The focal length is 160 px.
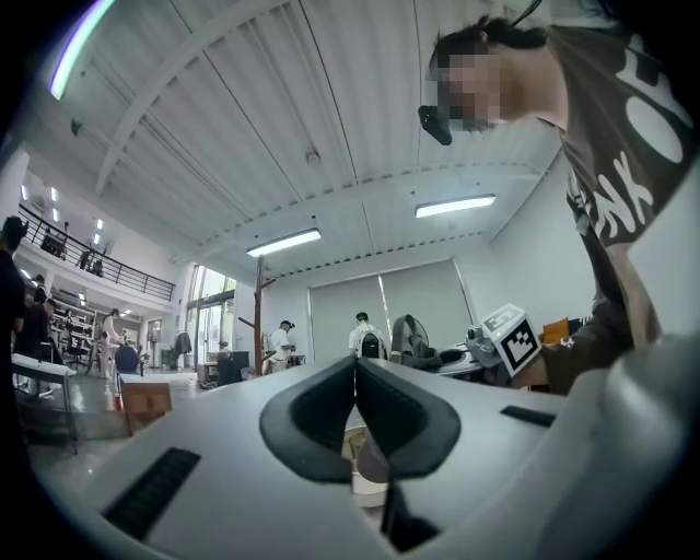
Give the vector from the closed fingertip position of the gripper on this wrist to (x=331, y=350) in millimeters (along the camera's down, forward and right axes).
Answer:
(1557, 3380, -439)

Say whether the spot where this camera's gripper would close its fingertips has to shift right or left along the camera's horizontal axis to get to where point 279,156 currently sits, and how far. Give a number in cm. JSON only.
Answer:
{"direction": "left", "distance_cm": 73.2}

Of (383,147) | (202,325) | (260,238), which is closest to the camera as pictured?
(383,147)

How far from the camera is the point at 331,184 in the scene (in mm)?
1811

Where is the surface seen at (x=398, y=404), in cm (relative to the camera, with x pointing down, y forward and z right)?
(6.2, 6.8, 2.3)

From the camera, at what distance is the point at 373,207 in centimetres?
227.2

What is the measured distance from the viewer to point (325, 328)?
3.688 meters

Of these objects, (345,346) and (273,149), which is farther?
(345,346)

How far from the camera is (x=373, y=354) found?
6.553 ft

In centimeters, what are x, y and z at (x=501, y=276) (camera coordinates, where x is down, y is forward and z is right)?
(-5.5, 296.0, 338.4)

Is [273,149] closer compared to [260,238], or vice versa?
[273,149]

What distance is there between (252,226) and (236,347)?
3589 mm

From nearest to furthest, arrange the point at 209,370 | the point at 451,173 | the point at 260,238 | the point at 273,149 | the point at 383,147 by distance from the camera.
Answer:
the point at 273,149 → the point at 383,147 → the point at 451,173 → the point at 260,238 → the point at 209,370

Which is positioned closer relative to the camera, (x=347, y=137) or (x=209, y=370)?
(x=347, y=137)

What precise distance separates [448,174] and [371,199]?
1051 millimetres

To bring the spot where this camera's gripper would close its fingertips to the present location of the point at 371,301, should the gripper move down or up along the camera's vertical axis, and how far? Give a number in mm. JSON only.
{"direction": "down", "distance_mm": 461}

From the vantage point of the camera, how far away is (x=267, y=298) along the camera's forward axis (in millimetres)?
4082

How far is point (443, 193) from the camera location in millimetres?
2076

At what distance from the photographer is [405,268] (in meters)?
3.674

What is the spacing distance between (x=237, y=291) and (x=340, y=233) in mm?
3801

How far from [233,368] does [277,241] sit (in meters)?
2.930

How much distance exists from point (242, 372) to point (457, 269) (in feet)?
17.289

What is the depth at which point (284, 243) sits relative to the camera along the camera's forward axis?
217.8 centimetres

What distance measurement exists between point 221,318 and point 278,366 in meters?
3.745

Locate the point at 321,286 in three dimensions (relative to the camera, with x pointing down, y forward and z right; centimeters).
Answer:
(18.1, 395.4, -73.5)

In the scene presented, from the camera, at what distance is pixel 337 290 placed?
12.811ft

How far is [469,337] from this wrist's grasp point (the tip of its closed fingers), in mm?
229
